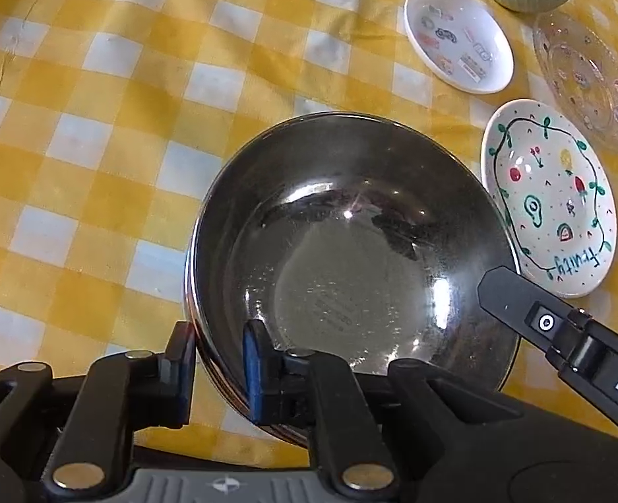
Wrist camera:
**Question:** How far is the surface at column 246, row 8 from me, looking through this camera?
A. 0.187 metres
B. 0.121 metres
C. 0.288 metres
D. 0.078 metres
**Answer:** C

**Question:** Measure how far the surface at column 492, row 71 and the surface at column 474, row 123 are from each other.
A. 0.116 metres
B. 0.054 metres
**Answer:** B

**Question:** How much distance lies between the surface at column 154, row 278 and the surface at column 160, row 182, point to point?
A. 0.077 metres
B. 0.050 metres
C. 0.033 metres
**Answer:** B

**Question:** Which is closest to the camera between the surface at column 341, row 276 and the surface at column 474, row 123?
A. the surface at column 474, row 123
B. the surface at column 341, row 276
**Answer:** B

